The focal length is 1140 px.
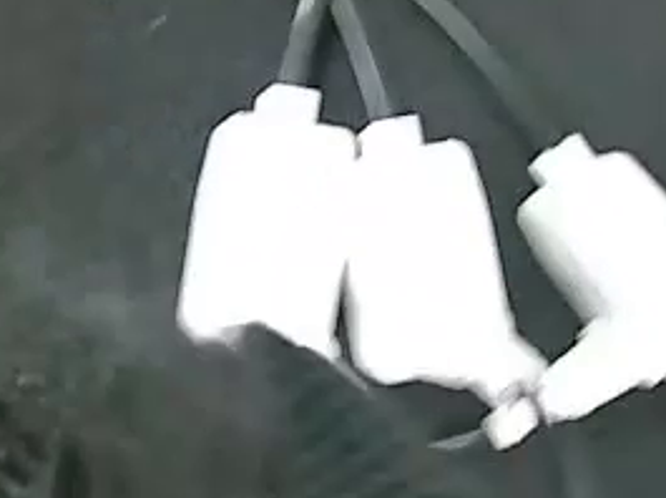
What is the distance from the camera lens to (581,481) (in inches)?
11.03

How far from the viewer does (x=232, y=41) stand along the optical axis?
25.7 centimetres

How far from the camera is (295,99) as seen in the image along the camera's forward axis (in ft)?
0.778

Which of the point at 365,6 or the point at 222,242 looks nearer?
the point at 222,242

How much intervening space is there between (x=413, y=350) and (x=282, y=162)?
0.152 ft

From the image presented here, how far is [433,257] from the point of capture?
0.237 meters

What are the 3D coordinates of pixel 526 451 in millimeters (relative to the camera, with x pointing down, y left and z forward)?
(47, -45, 276)

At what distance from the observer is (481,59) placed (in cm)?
26.7

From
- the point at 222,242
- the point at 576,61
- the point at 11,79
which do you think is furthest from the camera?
the point at 576,61

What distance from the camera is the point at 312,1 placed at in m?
0.258

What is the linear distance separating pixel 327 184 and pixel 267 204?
1.4 cm

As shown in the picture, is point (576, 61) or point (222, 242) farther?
point (576, 61)

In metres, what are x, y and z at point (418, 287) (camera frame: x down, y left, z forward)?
(0.008, -0.017, 0.235)

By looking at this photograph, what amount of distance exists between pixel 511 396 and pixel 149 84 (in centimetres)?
10.4

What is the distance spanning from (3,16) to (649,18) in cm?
15.1

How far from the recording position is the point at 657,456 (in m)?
0.282

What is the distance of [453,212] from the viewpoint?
242 millimetres

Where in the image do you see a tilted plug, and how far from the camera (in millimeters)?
(614, 270), 249 millimeters
